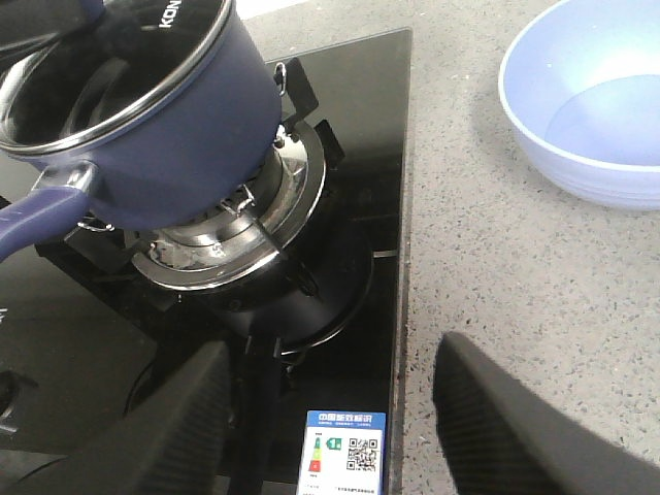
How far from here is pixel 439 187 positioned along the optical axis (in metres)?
0.353

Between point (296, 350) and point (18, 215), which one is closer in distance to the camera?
point (18, 215)

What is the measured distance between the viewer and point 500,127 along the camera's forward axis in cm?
36.6

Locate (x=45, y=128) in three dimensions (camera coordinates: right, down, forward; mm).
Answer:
(-151, -57, 267)

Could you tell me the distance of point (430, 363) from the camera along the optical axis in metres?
0.285

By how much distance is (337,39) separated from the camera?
1.652 ft

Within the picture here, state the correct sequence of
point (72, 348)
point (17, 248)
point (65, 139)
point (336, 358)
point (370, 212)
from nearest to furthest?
point (17, 248) → point (65, 139) → point (336, 358) → point (370, 212) → point (72, 348)

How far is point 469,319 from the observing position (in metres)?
0.292

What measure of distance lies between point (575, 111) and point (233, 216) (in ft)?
0.785

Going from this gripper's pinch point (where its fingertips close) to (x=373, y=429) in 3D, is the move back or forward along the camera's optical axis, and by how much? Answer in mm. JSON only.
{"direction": "forward", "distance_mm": 153}

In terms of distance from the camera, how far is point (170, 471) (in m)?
0.077

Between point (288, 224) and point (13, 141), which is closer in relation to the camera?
point (13, 141)

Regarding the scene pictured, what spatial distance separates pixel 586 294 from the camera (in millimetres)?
277

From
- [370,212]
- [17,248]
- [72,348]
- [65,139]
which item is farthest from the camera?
[72,348]

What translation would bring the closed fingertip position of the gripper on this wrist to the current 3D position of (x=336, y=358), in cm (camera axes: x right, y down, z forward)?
(0.1, 4.1, 18.4)

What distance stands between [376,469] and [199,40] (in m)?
0.239

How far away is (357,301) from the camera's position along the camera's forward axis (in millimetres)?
318

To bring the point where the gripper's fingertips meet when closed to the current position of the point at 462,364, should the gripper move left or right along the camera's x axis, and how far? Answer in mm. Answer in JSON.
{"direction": "right", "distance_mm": 24}

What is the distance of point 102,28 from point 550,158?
0.258 metres

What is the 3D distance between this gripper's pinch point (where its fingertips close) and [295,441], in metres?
0.184

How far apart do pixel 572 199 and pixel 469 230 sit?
2.51 inches

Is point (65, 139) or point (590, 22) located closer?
point (65, 139)

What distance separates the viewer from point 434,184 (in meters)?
0.357

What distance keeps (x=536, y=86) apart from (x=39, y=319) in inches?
16.17

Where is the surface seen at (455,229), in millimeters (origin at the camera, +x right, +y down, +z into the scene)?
(79, -5, 330)

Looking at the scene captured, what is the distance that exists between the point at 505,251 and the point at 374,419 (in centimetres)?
12.7

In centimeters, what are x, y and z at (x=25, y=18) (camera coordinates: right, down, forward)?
(-16.1, -11.4, 26.4)
